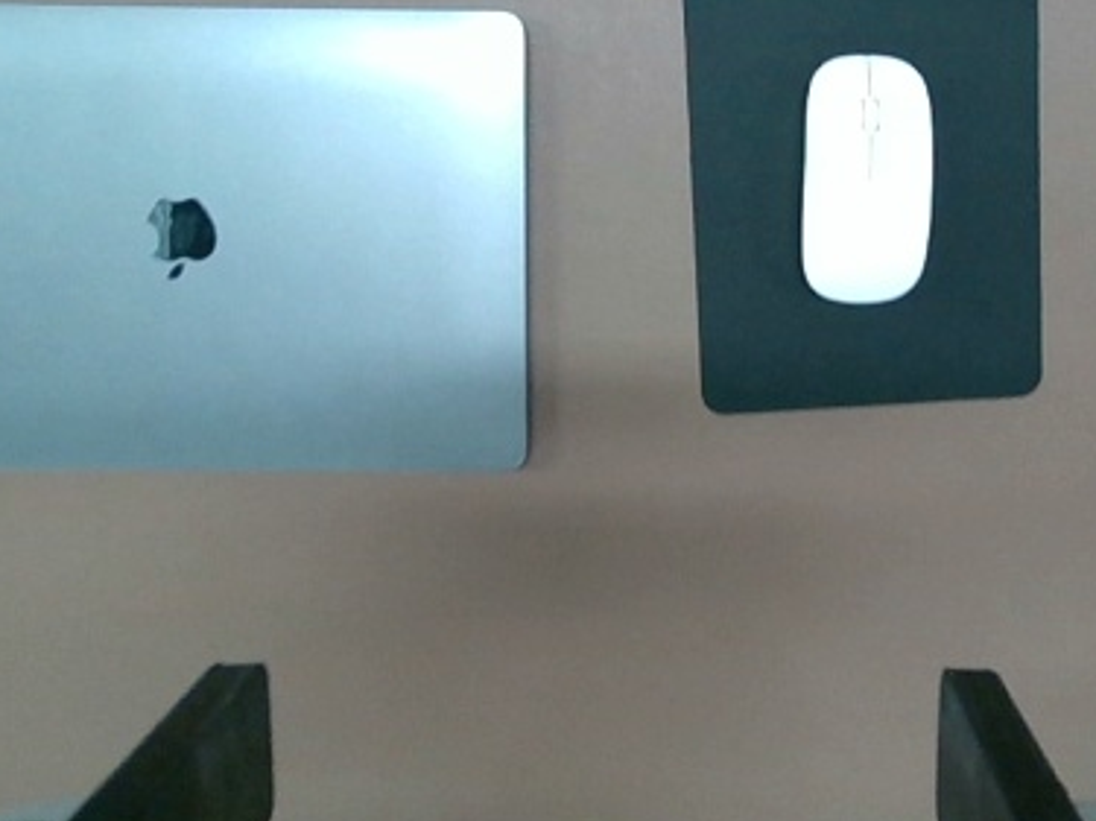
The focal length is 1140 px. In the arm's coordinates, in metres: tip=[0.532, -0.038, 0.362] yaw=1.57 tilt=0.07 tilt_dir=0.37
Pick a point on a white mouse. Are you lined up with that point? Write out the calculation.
White mouse: at (866, 194)
Going straight down, the gripper lands at: (638, 282)
Gap right in the image ≈ 0.107 m
Gap up in the image ≈ 0.040 m
Image right, in the arm's axes = (cos(yaw), sin(yaw)) = (cos(1.57), sin(1.57)) = (0.001, 1.000)
Image up, in the arm's axes = (-sin(yaw), cos(yaw)) = (-1.000, 0.001)
Move = gap right × image right + gap up × image up = 0.107 × (0.001, 1.000) + 0.040 × (-1.000, 0.001) = (-0.040, 0.107) m
New position = tip + move = (0.532, -0.038) + (-0.040, 0.107) = (0.492, 0.069) m
Length of the move = √((-0.040)² + 0.107²) = 0.114 m
Lined up (within 0.02 m)? 0.114 ≥ 0.02, so no
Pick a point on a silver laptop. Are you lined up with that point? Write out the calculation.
Silver laptop: at (159, 238)
Going straight down, the gripper lands at: (638, 282)
Gap right in the image ≈ -0.216 m
Gap up in the image ≈ 0.027 m
Image right, in the arm's axes = (cos(yaw), sin(yaw)) = (cos(1.57), sin(1.57)) = (0.001, 1.000)
Image up, in the arm's axes = (-sin(yaw), cos(yaw)) = (-1.000, 0.001)
Move = gap right × image right + gap up × image up = -0.216 × (0.001, 1.000) + 0.027 × (-1.000, 0.001) = (-0.027, -0.216) m
New position = tip + move = (0.532, -0.038) + (-0.027, -0.216) = (0.505, -0.254) m
Length of the move = √((-0.027)² + (-0.216)²) = 0.218 m
Lined up (within 0.02 m)? 0.218 ≥ 0.02, so no
